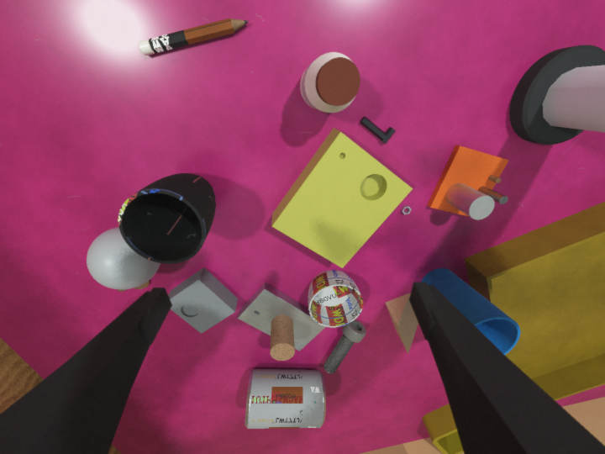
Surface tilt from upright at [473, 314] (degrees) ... 6
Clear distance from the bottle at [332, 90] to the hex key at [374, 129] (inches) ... 1.2
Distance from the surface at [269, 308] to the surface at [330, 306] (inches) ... 3.4
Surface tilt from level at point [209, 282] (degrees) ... 89
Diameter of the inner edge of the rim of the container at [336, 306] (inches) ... 2.5
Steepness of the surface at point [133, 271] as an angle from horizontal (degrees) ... 36
